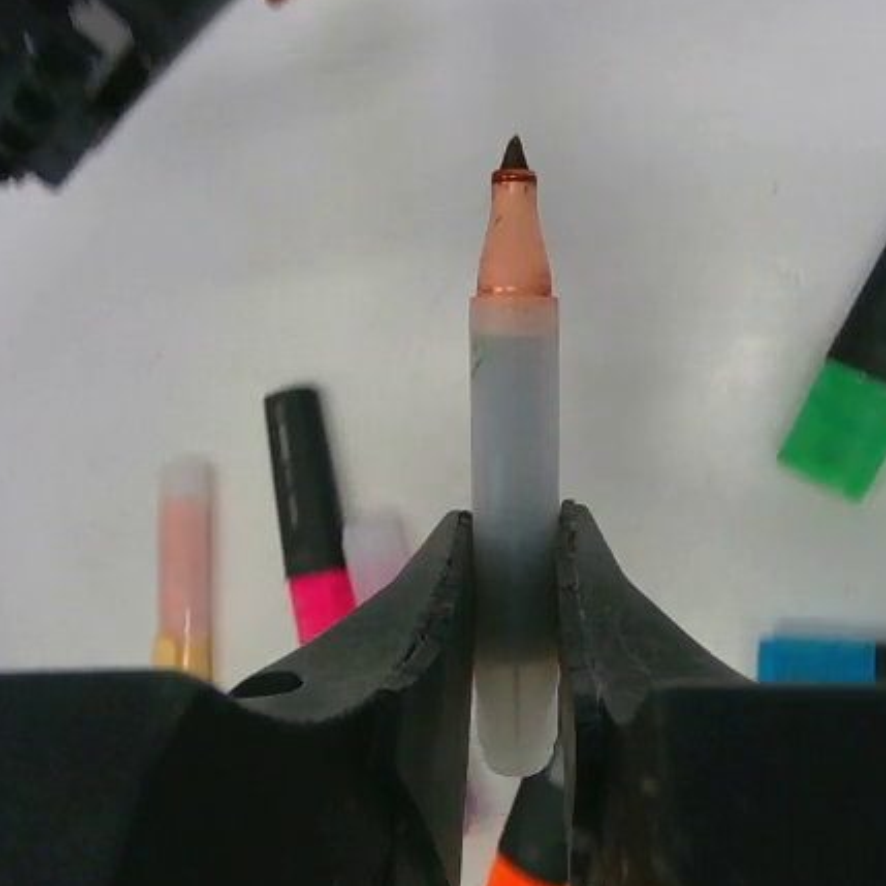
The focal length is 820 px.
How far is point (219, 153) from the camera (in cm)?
34.7
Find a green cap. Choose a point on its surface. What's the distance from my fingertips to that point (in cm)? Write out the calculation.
Where the fingertips would meet: pixel (520, 528), depth: about 14.9 cm
Green cap: pixel (856, 416), depth: about 21.8 cm
Forward = object depth - fingertip depth = 21.8 - 14.9 = 6.9 cm
Right of the fingertips: about 8.8 cm
Down from the fingertips: about -2.1 cm
Straight-line distance = sqrt(forward^2 + right^2 + down^2) = sqrt(6.9^2 + 8.8^2 + (-2.1)^2) = 11.4 cm
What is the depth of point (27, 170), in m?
0.184
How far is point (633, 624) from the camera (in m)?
0.090
